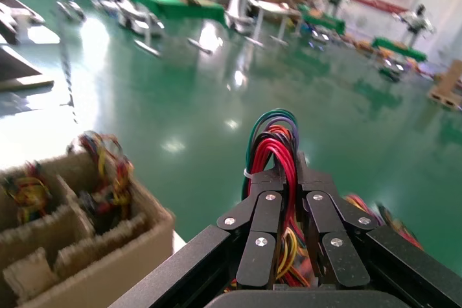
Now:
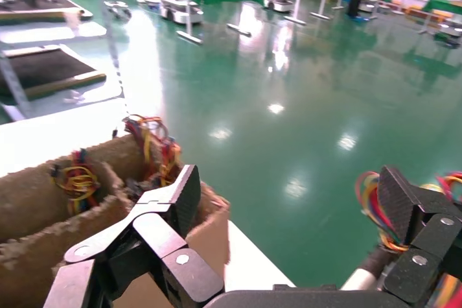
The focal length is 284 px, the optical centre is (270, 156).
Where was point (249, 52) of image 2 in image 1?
[208, 68]
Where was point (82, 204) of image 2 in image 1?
[32, 213]
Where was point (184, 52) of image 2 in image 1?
[140, 62]
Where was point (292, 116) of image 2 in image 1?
[247, 133]
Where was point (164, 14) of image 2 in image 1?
[121, 21]
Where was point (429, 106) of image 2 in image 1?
[371, 133]
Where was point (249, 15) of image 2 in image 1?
[210, 33]
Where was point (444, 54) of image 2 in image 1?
[387, 87]
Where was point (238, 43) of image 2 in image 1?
[198, 58]
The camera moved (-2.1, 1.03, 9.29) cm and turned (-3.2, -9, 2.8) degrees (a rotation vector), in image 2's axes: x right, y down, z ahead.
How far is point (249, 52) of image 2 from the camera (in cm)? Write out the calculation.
In image 1: (208, 68)
Lens distortion: small
Without the rotation = (208, 68) rotated by (3.2, 9, -2.8) degrees = (248, 55)
Shift in y = 55 − 52 = 3 px, too small to triangulate
Depth by eye ≈ 397.6 cm
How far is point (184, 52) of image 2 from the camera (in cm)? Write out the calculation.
In image 1: (140, 62)
Lens distortion: small
Without the rotation = (140, 62) rotated by (3.2, 9, -2.8) degrees = (184, 55)
Shift in y = 55 − 52 = 3 px, too small to triangulate
Depth by eye ≈ 362.1 cm
